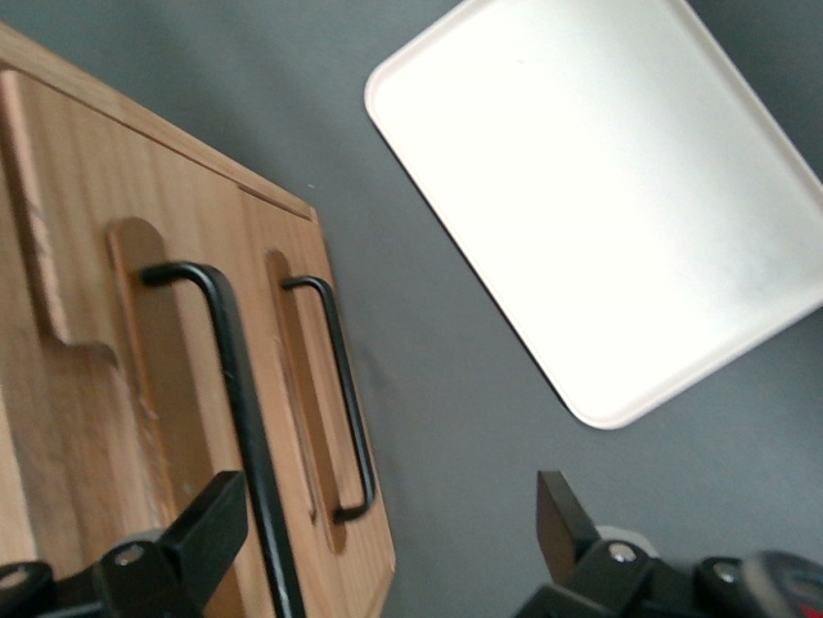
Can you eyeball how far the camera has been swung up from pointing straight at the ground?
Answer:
9 deg
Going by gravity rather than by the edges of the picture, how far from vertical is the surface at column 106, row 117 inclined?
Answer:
0 deg
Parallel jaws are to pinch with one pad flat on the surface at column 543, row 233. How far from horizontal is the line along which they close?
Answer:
90 deg
